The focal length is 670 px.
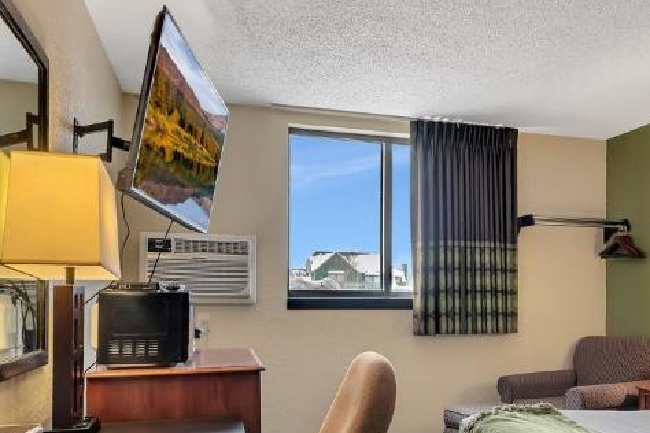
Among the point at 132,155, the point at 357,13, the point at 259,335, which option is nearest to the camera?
the point at 132,155

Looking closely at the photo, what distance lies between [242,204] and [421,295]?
1359mm

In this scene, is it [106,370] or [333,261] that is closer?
[106,370]

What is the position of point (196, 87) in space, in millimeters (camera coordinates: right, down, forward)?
(-504, -519, 2957)

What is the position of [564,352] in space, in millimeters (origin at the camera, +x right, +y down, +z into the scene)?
(1855, 1052, 4870)

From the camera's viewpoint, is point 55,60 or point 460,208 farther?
point 460,208

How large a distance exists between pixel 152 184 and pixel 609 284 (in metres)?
3.79

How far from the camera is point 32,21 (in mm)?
2292

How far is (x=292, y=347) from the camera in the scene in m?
4.51

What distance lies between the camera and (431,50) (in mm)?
3491

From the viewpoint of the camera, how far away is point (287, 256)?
4.60 m

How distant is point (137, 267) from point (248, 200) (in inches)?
32.1

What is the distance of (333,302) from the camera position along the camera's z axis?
4609mm

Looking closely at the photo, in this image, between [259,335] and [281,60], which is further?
[259,335]

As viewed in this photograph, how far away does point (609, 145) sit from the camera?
5.11 m

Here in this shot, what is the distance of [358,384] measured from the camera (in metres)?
1.75

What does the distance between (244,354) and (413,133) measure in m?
2.28

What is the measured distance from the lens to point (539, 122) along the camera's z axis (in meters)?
4.72

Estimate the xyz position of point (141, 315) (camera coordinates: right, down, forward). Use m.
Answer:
(-0.67, 0.39, 2.63)

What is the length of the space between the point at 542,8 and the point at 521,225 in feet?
6.97

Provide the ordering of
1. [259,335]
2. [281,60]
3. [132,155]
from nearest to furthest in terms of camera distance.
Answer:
[132,155]
[281,60]
[259,335]

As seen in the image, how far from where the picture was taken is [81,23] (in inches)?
123

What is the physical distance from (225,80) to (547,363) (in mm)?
3030
